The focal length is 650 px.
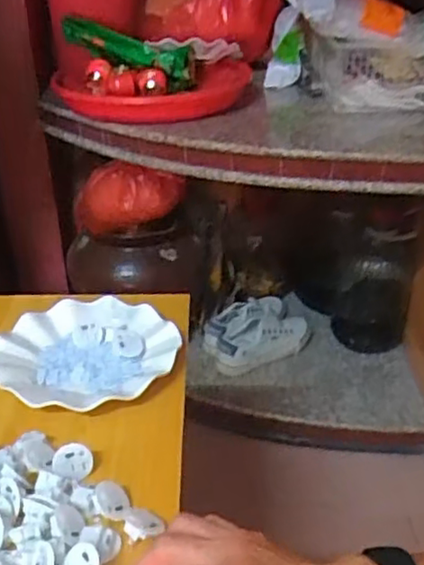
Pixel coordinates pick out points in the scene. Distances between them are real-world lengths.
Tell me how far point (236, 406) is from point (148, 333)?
2.096 ft

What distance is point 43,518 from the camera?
47.0 centimetres

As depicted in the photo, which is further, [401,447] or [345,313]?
[345,313]

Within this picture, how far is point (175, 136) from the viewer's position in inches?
41.53

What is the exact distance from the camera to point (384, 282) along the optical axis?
1333mm

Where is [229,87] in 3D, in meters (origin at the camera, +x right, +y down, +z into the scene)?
(0.030, -0.343, 1.180)

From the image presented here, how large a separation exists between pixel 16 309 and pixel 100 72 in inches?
21.48

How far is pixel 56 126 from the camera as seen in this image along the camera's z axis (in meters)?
1.23

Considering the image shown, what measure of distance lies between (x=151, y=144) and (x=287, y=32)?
354 millimetres

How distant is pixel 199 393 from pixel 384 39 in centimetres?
72.0

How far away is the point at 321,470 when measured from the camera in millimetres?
1264

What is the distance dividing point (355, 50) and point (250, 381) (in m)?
0.65

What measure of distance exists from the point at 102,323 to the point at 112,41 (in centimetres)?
68.6

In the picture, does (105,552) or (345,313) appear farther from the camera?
(345,313)

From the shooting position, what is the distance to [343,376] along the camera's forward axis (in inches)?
52.57

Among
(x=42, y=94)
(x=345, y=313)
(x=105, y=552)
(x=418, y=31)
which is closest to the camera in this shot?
(x=105, y=552)

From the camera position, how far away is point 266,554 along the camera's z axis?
393mm

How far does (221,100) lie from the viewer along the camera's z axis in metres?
1.13

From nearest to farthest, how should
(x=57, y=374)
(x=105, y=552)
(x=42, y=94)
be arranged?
(x=105, y=552)
(x=57, y=374)
(x=42, y=94)

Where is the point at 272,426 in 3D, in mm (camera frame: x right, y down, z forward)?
(119, 285, 1261)

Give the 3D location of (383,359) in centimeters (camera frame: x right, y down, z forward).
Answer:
(36.9, 16.6, 139.1)

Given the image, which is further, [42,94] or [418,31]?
[42,94]

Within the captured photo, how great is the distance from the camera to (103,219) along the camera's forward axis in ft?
4.27
